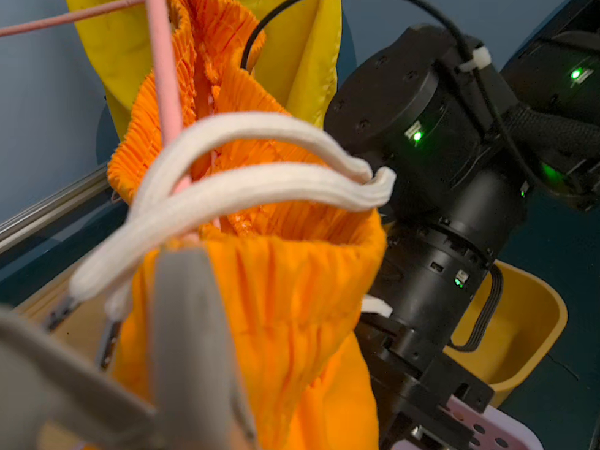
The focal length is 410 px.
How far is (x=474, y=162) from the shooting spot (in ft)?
0.70

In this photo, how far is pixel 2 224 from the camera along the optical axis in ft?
1.81

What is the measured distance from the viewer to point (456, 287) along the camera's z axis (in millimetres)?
210

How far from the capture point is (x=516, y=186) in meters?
0.22

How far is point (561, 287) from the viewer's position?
0.54 metres

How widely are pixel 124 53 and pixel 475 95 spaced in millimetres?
412

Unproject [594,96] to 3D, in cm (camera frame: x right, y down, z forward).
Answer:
(12.5, -5.2, 21.4)

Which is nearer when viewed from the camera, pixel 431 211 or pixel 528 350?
pixel 431 211

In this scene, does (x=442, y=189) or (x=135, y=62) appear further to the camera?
(x=135, y=62)

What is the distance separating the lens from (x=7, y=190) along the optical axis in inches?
21.92

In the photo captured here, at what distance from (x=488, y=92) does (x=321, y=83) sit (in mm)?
198

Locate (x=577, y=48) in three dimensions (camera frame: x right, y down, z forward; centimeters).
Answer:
(12.7, -7.8, 23.1)

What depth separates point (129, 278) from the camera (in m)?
0.08

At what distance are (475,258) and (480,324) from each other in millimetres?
36

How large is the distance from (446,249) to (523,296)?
0.985 feet

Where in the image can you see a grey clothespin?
(81, 415)

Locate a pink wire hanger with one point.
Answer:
(158,34)

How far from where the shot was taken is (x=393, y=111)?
195 millimetres

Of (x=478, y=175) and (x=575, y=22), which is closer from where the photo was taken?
(x=478, y=175)
